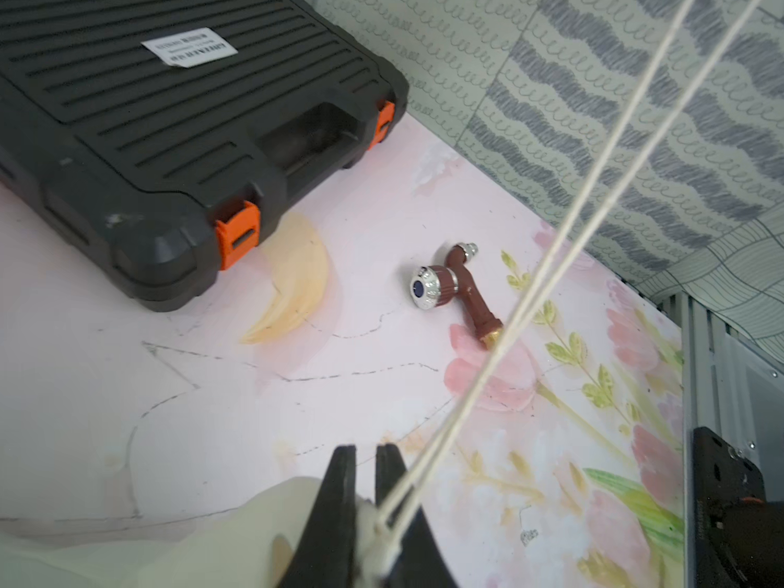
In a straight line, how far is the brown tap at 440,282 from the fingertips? ~0.239 meters
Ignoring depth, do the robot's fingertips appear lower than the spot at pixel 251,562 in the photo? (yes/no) no
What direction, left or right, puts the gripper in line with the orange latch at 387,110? right
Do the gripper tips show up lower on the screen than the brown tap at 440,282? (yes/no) yes
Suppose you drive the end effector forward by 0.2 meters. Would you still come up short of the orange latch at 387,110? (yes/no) yes
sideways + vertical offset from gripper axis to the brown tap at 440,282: 0.068 meters right; 0.069 meters down
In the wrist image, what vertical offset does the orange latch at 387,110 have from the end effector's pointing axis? 0.056 meters up
